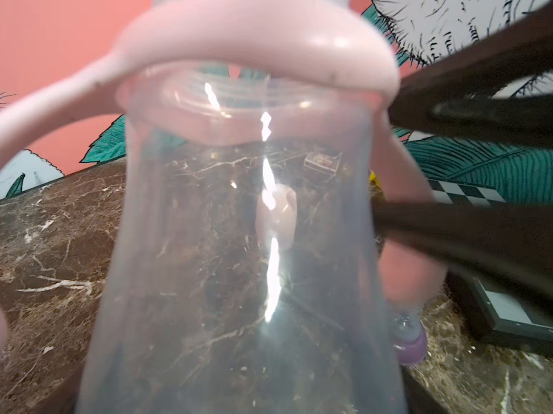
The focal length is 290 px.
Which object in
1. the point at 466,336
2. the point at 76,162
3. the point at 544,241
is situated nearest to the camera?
the point at 544,241

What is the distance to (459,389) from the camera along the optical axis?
322mm

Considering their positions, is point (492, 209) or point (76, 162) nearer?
point (492, 209)

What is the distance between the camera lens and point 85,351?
26.0 centimetres

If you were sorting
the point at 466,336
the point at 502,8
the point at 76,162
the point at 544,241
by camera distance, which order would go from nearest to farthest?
the point at 544,241 < the point at 466,336 < the point at 76,162 < the point at 502,8

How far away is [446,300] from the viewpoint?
401mm

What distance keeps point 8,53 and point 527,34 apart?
52.1cm

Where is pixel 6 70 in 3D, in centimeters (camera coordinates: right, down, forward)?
(-37.6, -17.9, 33.6)

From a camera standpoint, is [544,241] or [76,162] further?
[76,162]

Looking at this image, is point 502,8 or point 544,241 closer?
point 544,241

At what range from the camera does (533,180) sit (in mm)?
606

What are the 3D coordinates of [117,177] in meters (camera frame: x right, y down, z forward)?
(-0.273, -0.048, 0.452)

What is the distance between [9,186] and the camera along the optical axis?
0.397m

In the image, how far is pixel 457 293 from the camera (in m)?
0.404

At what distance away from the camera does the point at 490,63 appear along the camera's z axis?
70 millimetres

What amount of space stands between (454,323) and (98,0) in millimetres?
641

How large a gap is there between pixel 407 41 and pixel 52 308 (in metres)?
0.732

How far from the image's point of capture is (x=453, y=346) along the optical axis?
354 millimetres

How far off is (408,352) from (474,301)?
0.119 metres

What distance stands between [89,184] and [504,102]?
0.499 metres

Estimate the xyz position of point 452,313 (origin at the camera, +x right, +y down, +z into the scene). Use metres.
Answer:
(0.205, 0.118, 0.388)

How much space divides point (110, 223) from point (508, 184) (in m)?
0.722

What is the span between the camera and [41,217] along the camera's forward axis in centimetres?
36.0
